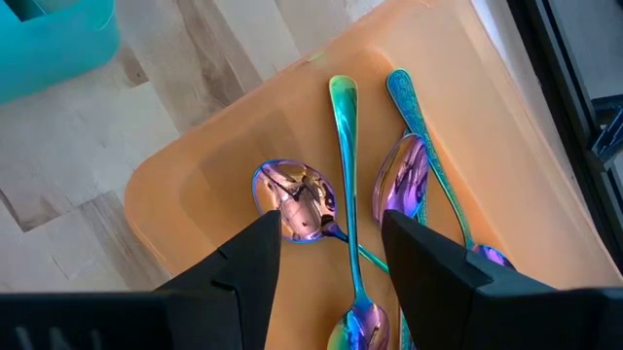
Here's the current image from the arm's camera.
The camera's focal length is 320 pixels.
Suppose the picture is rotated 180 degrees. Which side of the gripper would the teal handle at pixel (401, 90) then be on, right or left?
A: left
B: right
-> A
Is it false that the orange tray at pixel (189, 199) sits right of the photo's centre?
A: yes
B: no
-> A
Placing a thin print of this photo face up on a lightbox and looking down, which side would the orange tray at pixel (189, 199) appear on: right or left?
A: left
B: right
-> A
